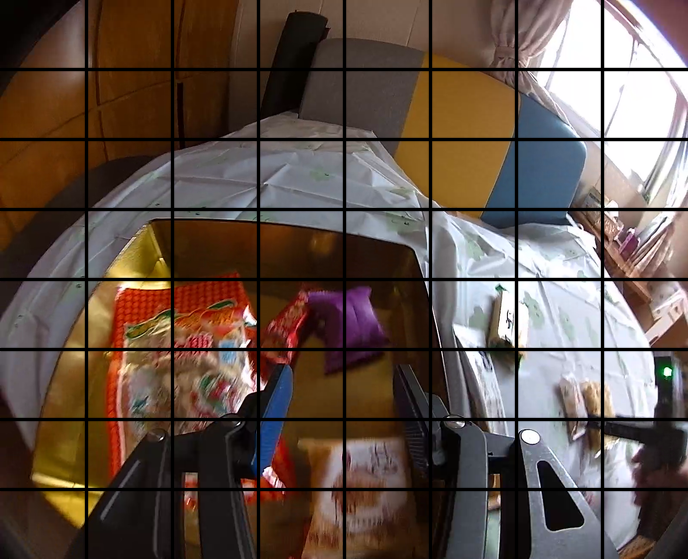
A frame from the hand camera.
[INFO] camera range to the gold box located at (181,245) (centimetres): 23.6
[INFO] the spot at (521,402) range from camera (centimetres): 20.7
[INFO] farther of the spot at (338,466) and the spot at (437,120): spot at (437,120)
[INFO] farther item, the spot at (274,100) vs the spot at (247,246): spot at (274,100)
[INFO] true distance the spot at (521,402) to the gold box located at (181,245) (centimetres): 38.7
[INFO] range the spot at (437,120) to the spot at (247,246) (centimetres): 81.5
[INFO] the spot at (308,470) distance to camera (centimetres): 14.7
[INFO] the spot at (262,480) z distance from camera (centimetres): 12.8
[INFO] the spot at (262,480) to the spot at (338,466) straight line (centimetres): 4.8
